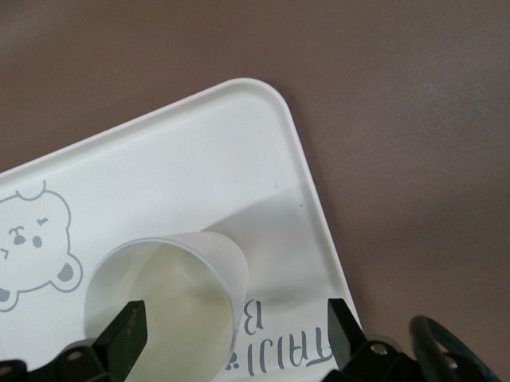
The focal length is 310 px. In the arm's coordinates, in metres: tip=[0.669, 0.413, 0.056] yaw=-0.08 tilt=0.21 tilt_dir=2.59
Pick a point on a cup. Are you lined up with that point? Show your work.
Cup: pixel (188, 276)
Going straight down, the gripper lands at: (236, 304)
Offset right in the picture ≈ -0.047 m
Offset up in the picture ≈ -0.001 m
Picture right, in the arm's axes = (cos(yaw), sin(yaw)) = (cos(-0.08), sin(-0.08)) = (0.997, -0.080)
Picture up, in the arm's axes = (-sin(yaw), cos(yaw)) = (0.080, 0.997)
Move = offset right * picture right + offset up * picture up = -0.047 * (0.997, -0.080) + (-0.001) * (0.080, 0.997) = (-0.047, 0.003) m
New position = tip + move = (0.669, 0.413) + (-0.047, 0.003) = (0.622, 0.416) m
Length of the move = sqrt((-0.047)^2 + 0.003^2) = 0.047 m
Lined up (within 0.02 m)? 0.047 >= 0.02, so no
